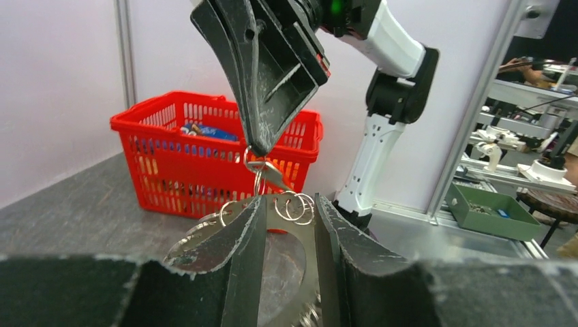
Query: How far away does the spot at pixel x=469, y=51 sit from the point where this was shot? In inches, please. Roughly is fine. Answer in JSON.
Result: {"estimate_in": 28}
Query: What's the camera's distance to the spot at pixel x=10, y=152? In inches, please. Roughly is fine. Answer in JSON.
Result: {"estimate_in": 27}
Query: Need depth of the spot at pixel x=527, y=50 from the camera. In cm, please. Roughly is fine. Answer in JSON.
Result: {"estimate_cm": 78}
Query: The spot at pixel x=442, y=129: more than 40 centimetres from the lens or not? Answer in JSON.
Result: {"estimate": true}
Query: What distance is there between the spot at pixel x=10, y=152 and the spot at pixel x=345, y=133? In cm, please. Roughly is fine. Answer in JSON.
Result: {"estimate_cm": 84}
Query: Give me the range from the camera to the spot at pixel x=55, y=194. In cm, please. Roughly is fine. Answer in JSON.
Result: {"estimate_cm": 74}
